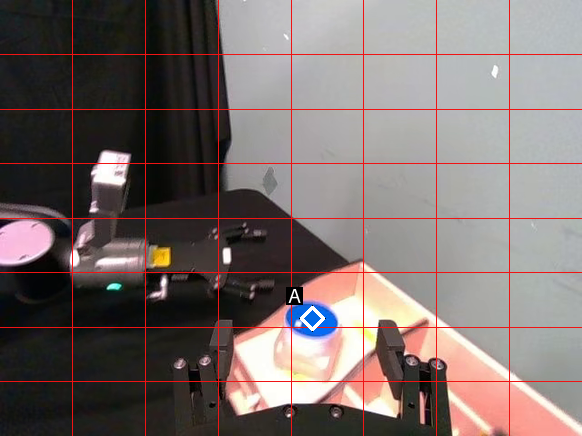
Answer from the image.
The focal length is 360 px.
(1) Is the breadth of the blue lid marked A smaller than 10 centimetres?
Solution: yes
